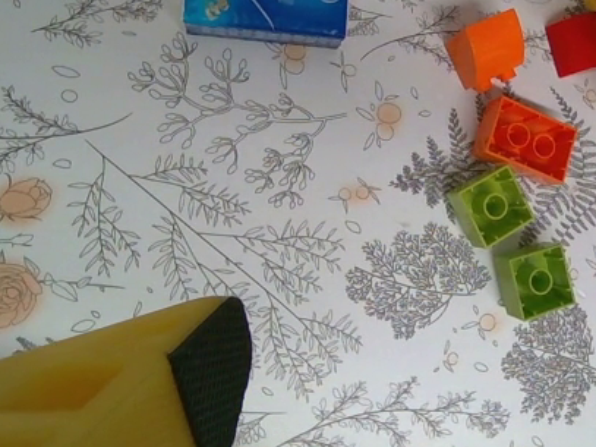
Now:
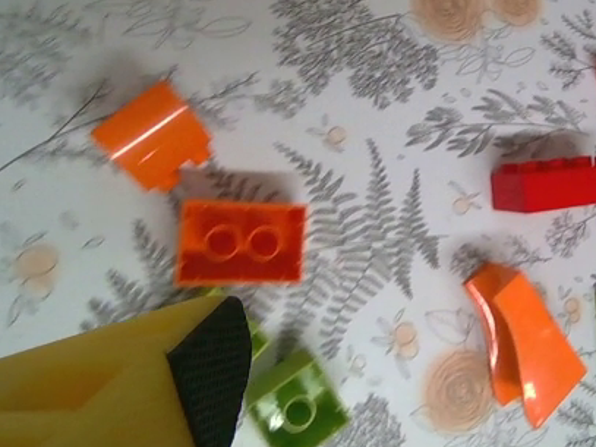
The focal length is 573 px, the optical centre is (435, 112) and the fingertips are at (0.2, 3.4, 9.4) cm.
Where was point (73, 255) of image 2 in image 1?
[410, 118]
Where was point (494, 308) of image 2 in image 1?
out of view
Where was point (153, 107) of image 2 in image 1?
[501, 25]
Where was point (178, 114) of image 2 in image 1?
[515, 35]
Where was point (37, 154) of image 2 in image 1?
[406, 42]
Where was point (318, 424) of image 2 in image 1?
[550, 297]
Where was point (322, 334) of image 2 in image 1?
[553, 241]
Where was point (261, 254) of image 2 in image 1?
[540, 153]
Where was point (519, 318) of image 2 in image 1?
out of view
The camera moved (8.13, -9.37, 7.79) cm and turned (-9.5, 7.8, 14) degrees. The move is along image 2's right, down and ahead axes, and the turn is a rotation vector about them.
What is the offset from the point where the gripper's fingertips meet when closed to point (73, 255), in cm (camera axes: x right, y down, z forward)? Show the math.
In image 1: (410, 118)
Lens distortion: small
Corrected for the turn = (410, 118) rotated by (9.5, -7.8, -14) degrees = (321, 38)
Parallax in x = 321 − 73 = 248 px
Pixels from centre = 321 − 435 = -114 px
Depth = (focal length × move right − pixels from centre × move ahead) ÷ parallax = (573 × 8.13 − (-114) × 7.79) ÷ 248 = (4658.49 − (-888.06)) ÷ 248 = 5546.55 ÷ 248 = 22.4 cm
Right of the camera ≈ -14.3 cm
Down from the camera ≈ 5.7 cm
Offset = (right, down, depth) − fingertips = (-14.3, 5.7, 22.4) − (0.2, 3.4, 9.4) = (-14.5, 2.3, 13.0) cm
Between the fingers? no
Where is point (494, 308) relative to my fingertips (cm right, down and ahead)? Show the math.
In image 1: out of view, so can't triangulate
Depth ≈ 26.3 cm
Right of the camera = (x − centre x) × depth ÷ focal length = (494 − 435) × 26.3 ÷ 573 = 2.7 cm
Down from the camera = (y − centre y) × depth ÷ focal length = (308 − 112) × 26.3 ÷ 573 = 9.0 cm
Offset = (right, down, depth) − fingertips = (2.7, 9.0, 26.3) − (0.2, 3.4, 9.4) = (2.5, 5.6, 16.9) cm
Between the fingers? no
